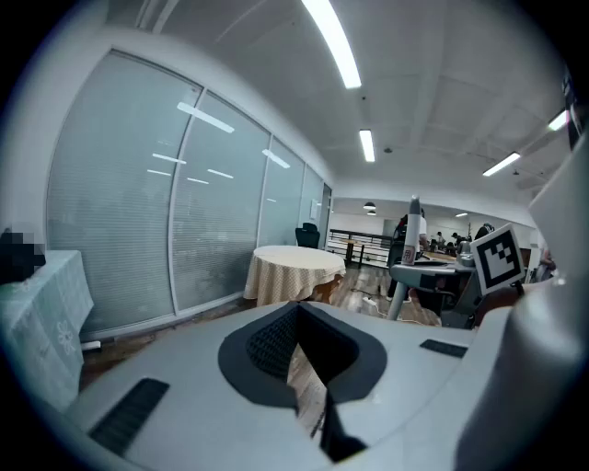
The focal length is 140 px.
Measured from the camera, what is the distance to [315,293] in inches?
66.53

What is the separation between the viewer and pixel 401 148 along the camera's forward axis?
2.558 meters

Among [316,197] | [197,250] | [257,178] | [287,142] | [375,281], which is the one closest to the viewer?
[197,250]

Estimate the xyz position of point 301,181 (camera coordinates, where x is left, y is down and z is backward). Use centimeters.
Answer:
(-10.8, -107.8, -274.6)

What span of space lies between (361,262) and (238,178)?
3.873 meters

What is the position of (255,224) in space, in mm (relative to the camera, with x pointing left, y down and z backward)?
(560, -139, -1866)

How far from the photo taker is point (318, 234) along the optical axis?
2.309 metres

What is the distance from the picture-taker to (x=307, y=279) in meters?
1.070

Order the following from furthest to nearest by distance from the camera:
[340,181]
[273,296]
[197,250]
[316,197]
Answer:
1. [340,181]
2. [316,197]
3. [197,250]
4. [273,296]

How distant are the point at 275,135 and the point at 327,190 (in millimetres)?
2656

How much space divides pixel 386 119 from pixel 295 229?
2.787 meters

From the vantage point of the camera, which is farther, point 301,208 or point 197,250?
point 301,208

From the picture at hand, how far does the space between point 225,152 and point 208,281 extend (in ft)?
4.745

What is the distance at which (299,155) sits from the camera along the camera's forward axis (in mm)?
2515

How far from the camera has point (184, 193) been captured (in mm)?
1039

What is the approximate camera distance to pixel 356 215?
14.685 ft

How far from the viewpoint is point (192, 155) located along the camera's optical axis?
40.16 inches

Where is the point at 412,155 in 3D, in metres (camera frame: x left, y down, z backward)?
(-2.940, -2.001, -2.611)

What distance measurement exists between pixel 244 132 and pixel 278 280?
1746 mm

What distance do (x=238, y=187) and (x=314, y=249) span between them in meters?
1.249

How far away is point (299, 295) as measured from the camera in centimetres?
107.7

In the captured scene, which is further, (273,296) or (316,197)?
(316,197)

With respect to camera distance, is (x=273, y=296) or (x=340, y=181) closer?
(x=273, y=296)
